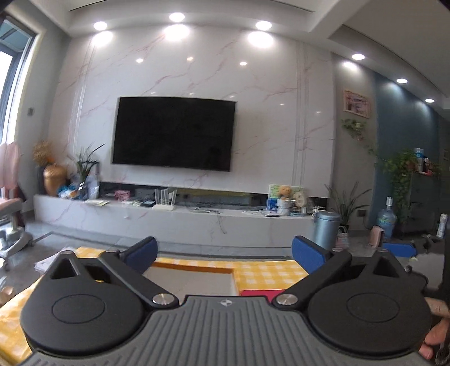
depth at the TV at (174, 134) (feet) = 6
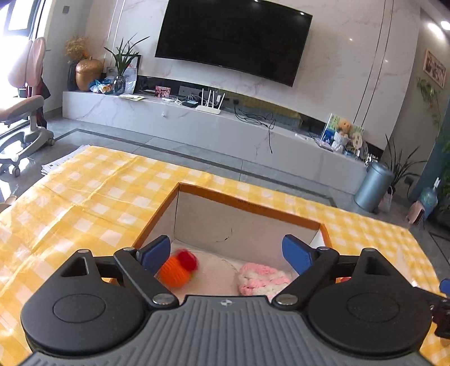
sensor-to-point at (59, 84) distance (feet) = 5
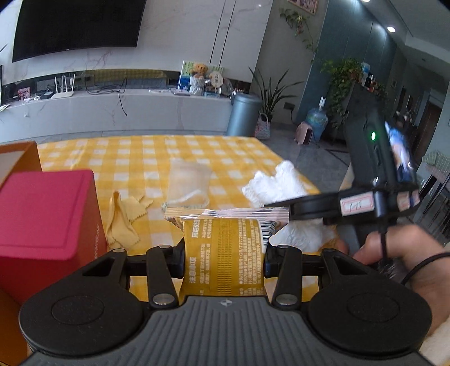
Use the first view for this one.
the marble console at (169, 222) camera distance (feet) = 6
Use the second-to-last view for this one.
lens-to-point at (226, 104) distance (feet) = 5
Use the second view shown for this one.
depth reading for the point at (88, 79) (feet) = 5
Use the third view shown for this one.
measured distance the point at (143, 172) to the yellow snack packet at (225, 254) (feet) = 1
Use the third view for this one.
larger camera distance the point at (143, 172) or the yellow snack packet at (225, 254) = point at (143, 172)
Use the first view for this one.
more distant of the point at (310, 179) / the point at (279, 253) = point at (310, 179)
